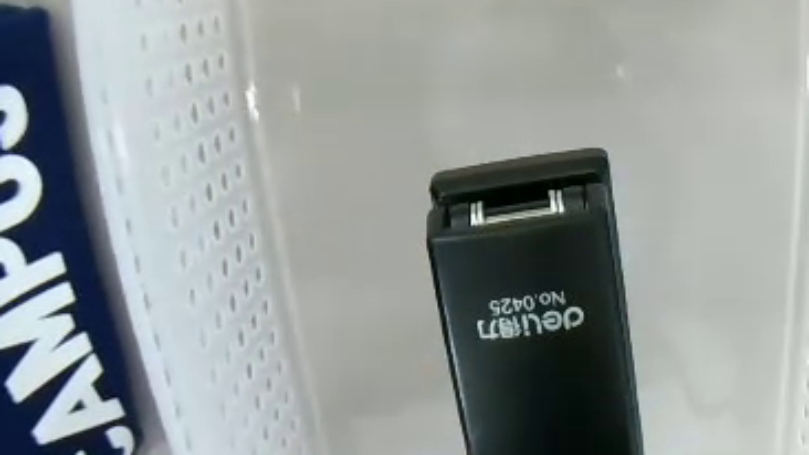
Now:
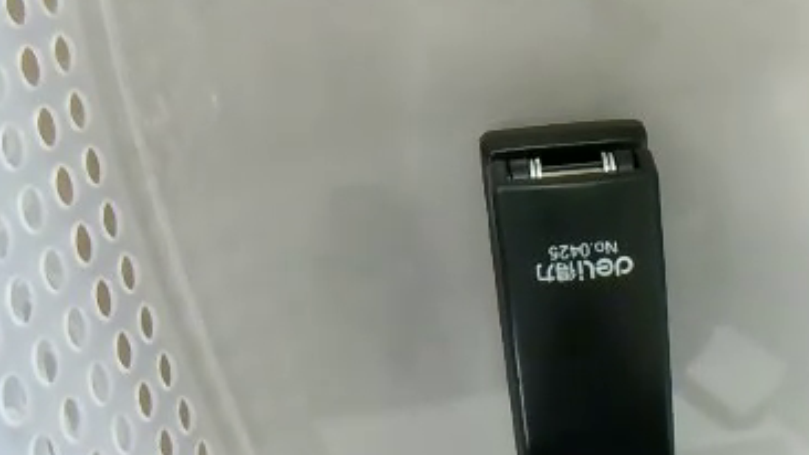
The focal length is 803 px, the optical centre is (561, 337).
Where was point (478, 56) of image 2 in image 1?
[475, 58]
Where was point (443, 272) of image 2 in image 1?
hidden
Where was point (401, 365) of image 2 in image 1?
[405, 257]
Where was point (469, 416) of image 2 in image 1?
hidden
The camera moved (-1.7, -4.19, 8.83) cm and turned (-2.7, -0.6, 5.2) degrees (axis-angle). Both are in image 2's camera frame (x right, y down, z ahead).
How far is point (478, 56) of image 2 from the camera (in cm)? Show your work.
In image 1: (475, 58)
Lens distortion: too large to triangulate
Depth ≈ 14.8 cm
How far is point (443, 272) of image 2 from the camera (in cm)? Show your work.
In image 1: hidden, so can't triangulate
Depth ≈ 17.0 cm
